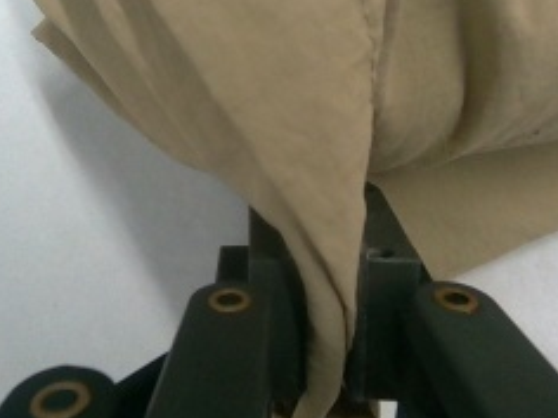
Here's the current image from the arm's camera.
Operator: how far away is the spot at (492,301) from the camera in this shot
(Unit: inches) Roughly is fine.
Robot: 3 inches.
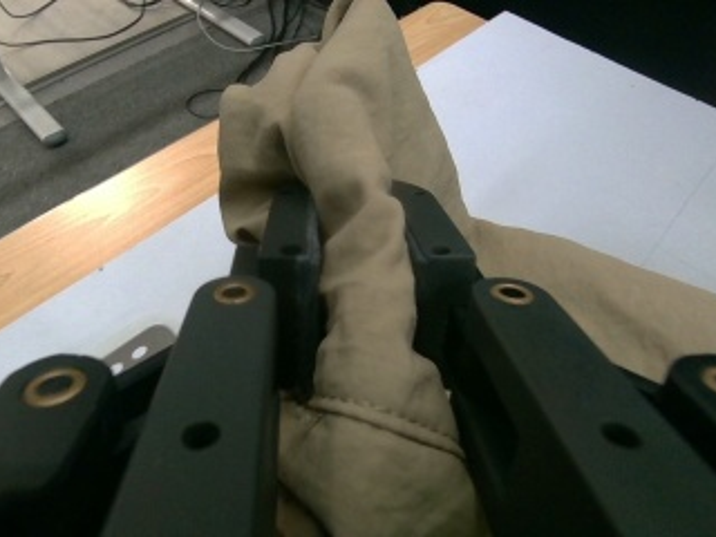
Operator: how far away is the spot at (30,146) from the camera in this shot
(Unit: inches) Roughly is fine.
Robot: 52 inches.
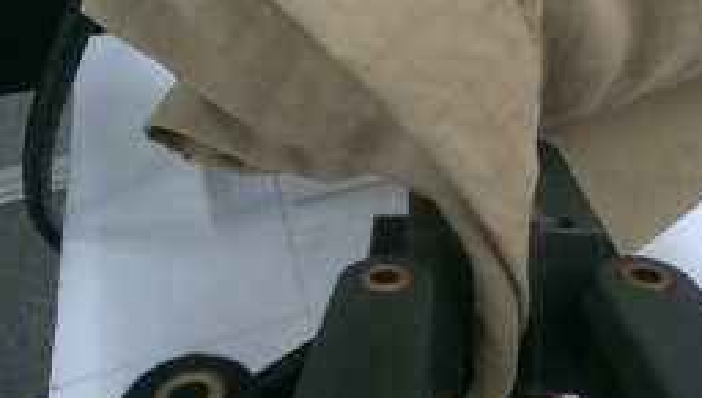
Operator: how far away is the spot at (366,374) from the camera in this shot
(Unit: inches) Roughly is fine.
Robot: 2 inches.
